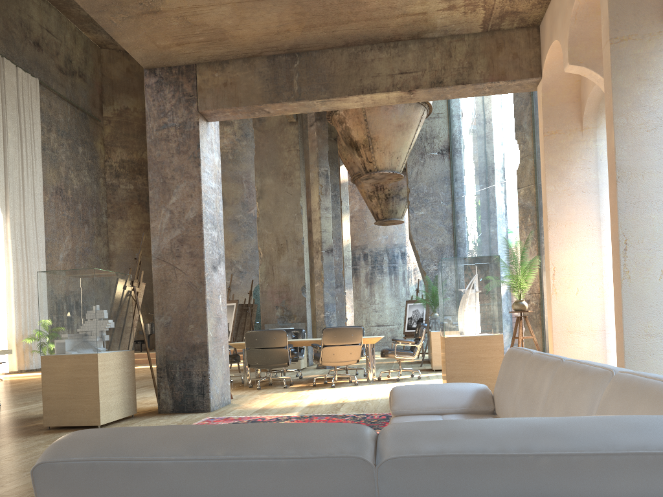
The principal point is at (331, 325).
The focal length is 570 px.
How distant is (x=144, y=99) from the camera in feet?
71.7

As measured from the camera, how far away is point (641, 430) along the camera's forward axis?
30.4 inches

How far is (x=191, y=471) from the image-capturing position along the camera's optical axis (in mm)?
817

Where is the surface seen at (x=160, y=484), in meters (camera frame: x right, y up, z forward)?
(-0.25, -0.23, 0.83)

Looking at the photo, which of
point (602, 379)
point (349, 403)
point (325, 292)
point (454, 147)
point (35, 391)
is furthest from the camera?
point (454, 147)

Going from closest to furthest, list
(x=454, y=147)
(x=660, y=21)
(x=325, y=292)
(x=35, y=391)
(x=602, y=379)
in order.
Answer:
(x=602, y=379) → (x=660, y=21) → (x=35, y=391) → (x=325, y=292) → (x=454, y=147)

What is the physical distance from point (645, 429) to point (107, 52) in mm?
24352

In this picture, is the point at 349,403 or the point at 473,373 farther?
the point at 349,403

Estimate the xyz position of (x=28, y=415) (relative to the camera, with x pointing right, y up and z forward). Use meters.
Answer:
(-3.53, -1.06, 6.64)

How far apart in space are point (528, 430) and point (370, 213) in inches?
752

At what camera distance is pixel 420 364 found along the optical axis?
40.8 feet

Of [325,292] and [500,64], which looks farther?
[325,292]

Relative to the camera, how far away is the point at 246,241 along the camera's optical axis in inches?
801

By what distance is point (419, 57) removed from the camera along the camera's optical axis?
19.5ft

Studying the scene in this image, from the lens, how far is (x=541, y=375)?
7.32ft

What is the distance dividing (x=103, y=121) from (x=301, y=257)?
40.9 ft

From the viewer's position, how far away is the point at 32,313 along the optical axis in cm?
1632

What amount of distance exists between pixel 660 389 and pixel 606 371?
15.3 inches

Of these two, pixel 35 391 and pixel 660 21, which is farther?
pixel 35 391

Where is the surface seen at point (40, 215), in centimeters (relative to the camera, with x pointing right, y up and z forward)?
(-862, 327, 1686)

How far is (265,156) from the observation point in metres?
13.3

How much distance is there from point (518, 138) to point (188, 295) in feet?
22.6

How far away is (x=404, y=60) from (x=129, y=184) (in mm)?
17662
